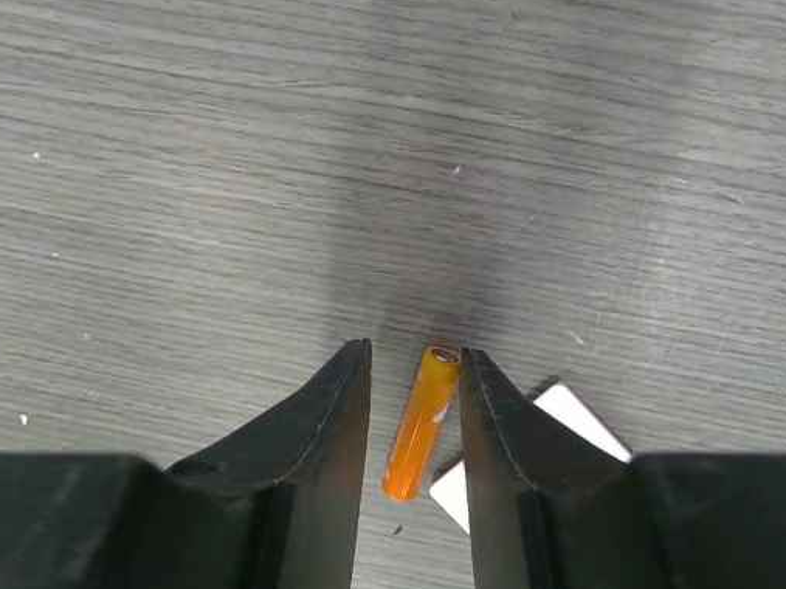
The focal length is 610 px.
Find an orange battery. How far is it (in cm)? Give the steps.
Position in the image: (437, 377)
Edges: (397, 500), (448, 347)
Size in pixels = √((448 − 397)² + (500 − 347)²) = 161 px
Real size ≈ 4.5 cm
Distance = focal length × real size ÷ size in pixels = 610 × 4.5 ÷ 161 = 17.0 cm
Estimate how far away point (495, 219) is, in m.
0.15
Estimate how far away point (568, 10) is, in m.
0.13
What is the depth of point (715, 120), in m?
0.14
